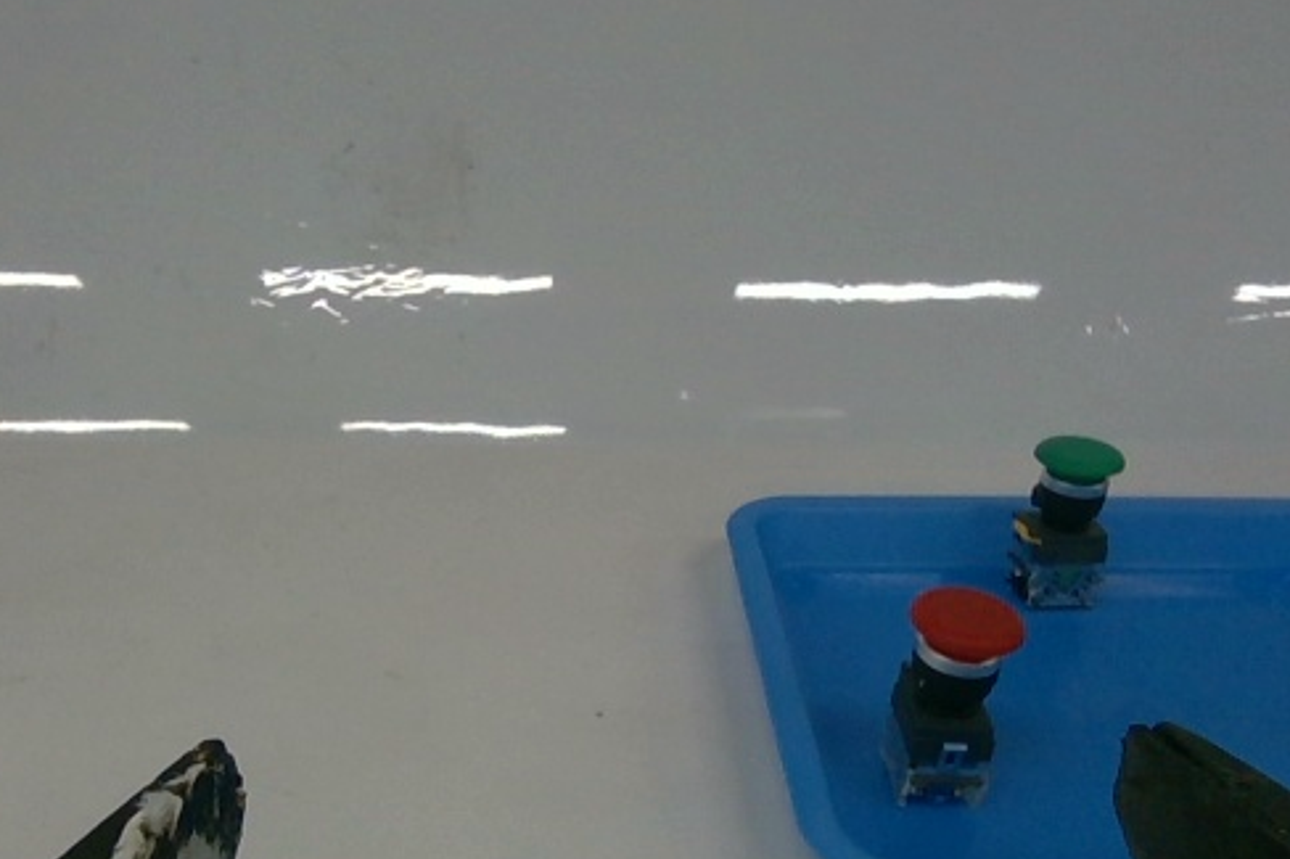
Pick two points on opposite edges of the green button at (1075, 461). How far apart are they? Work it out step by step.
Real span ≈ 3.8 cm
Edges: (1040, 461), (1124, 461)
Span in the image = 1124 - 1040 = 84 px
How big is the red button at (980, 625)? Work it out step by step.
Real span ≈ 3.7 cm
Edges: (915, 625), (1024, 625)
Span in the image = 1024 - 915 = 109 px
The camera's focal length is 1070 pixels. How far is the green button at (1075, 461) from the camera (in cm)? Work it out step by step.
Depth = focal length * real span / span in the image = 1070 * 3.8 / 84 = 48.4 cm
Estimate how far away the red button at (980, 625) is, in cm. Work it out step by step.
Depth = focal length * real span / span in the image = 1070 * 3.7 / 109 = 36.3 cm
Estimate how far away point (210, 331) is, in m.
0.679
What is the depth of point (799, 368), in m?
0.691
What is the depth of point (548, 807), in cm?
39.4
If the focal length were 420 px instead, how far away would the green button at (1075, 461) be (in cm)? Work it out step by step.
Depth = focal length * real span / span in the image = 420 * 3.8 / 84 = 19.0 cm
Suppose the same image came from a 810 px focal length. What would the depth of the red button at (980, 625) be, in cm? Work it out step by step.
Depth = focal length * real span / span in the image = 810 * 3.7 / 109 = 27.5 cm
